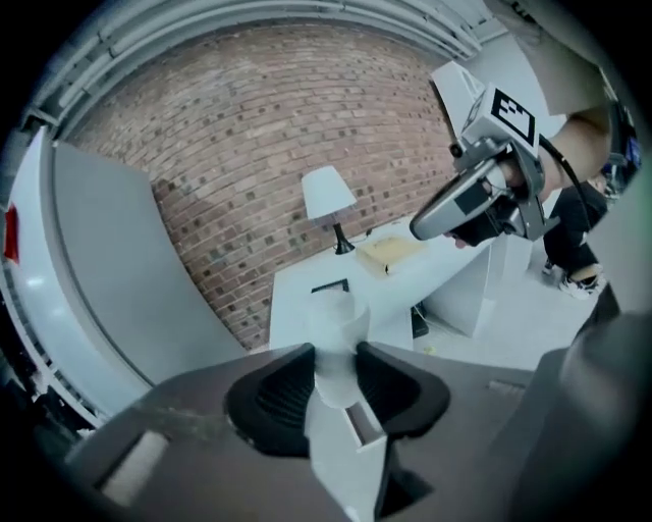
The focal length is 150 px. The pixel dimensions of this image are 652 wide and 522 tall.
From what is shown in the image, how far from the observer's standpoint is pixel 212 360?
46.0cm

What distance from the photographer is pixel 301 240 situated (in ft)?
2.521

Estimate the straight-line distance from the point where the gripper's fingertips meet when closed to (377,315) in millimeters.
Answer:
205

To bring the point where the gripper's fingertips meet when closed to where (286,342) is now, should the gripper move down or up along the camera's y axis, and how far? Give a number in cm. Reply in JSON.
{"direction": "down", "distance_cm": 11.6}

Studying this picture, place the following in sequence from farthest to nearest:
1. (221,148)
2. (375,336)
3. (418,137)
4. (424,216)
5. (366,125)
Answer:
(418,137) → (366,125) → (221,148) → (375,336) → (424,216)

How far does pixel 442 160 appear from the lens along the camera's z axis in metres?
0.931

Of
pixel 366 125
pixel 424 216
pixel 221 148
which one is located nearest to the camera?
pixel 424 216

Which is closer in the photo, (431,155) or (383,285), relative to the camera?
(383,285)

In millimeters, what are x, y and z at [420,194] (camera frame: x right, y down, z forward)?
(639, -494, 934)

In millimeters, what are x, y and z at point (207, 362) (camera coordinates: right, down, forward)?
(-458, 369, 428)

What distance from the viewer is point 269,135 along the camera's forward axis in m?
0.577

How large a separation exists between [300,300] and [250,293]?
0.454m

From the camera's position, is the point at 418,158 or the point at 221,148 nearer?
the point at 221,148

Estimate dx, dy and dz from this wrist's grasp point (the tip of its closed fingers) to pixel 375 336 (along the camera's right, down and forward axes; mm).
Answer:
(109, 131, 250)

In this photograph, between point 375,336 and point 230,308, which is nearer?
point 375,336

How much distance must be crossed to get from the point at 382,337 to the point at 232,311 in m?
0.771

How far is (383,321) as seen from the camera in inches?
10.66

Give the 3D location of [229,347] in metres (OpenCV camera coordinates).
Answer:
(-0.484, 0.404, 0.618)

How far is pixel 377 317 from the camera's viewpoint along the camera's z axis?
0.284 m

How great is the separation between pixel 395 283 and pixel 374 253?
129 millimetres

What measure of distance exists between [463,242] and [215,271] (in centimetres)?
89.9

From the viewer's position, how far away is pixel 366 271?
45.6 cm

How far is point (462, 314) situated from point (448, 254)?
725 millimetres

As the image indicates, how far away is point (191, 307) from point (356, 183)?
98.9 cm

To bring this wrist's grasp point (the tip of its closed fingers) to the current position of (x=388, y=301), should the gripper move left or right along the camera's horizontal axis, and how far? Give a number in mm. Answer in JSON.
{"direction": "right", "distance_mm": 119}

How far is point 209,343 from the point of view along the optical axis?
498mm

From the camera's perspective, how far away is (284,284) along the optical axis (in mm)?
593
